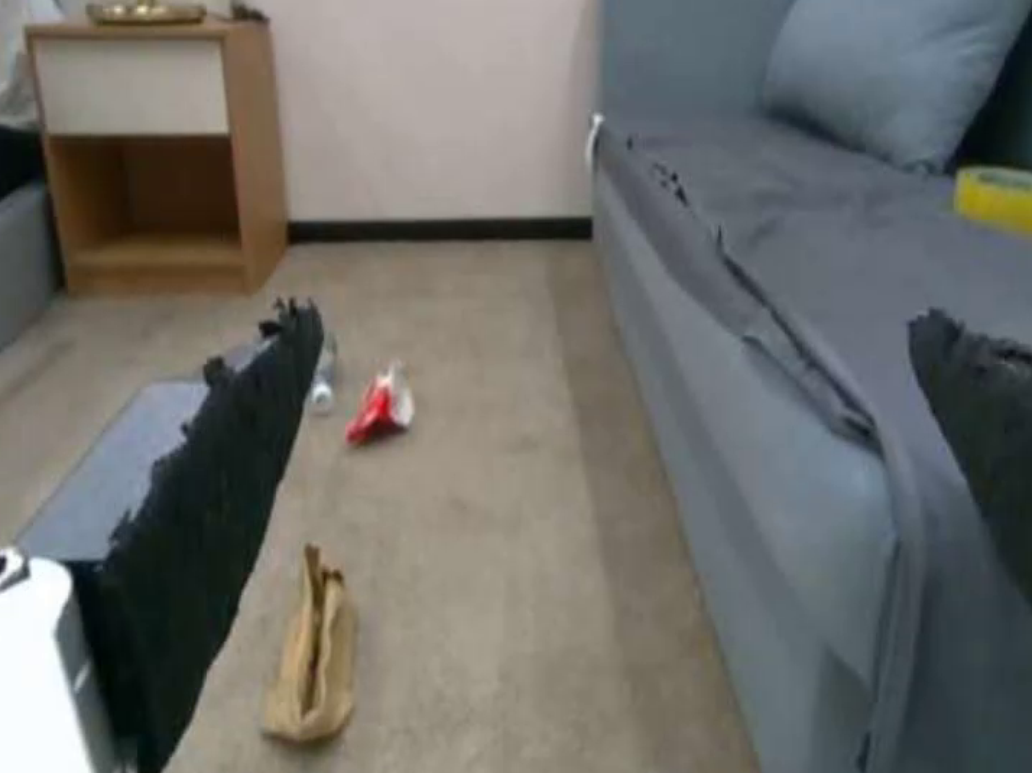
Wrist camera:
Prompt: I'd like to know the width of the brown paper packet.
A: 2.8 centimeters
B: 7.5 centimeters
C: 4.6 centimeters
D: 1.7 centimeters
Response: B: 7.5 centimeters

Prompt: Estimate the camera's range to the brown paper packet.
A: 136.2 centimeters
B: 68.3 centimeters
Response: B: 68.3 centimeters

